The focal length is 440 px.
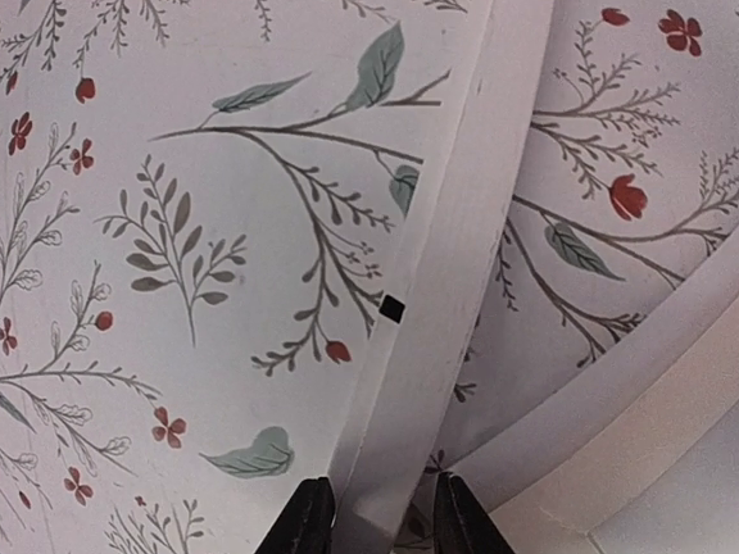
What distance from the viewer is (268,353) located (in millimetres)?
109

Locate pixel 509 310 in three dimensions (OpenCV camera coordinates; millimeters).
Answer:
(33, 8, 100)

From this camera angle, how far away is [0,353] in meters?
0.127

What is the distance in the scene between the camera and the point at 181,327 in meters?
0.113

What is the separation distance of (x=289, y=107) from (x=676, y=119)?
10.7cm

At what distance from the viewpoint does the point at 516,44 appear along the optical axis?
0.319ft

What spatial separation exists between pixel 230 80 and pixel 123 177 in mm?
44

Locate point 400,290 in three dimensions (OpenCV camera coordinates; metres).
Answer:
(0.007, 0.003, 0.104)

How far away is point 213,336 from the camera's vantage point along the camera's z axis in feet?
0.367

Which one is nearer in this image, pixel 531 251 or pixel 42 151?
pixel 531 251

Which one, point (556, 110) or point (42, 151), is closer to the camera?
point (556, 110)

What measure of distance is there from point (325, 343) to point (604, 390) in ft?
0.233

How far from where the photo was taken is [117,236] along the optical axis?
0.387 ft

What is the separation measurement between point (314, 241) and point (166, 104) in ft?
0.216

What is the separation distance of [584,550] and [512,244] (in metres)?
0.087

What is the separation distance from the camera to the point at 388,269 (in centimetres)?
10.5

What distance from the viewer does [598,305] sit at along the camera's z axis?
9.7 centimetres

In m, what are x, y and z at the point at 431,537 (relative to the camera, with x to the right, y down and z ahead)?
(0.016, 0.069, 0.102)

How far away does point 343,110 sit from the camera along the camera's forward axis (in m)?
0.108

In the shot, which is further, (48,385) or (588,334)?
(48,385)

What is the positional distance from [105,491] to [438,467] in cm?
11.0
